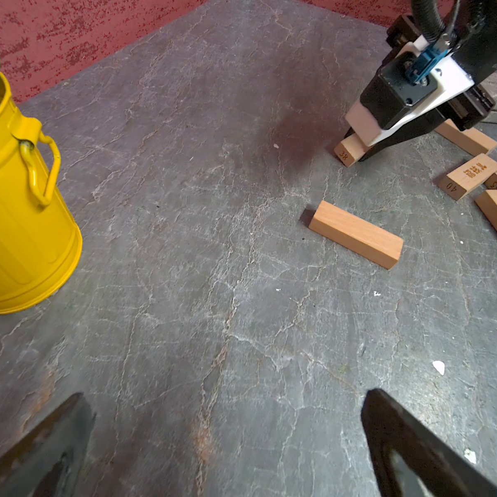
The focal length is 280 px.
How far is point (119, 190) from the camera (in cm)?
26.5
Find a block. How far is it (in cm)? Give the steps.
Pixel: (334, 223)
Edge pixels: (350, 249), (364, 220)
Apparent size = √((364 − 350)² + (249 − 220)²) = 32 px
Real size ≈ 2.8 cm
Distance from the camera = focal length × real size / apparent size = 280 × 2.8 / 32 = 24.5 cm
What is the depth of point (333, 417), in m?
0.177
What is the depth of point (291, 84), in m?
0.400
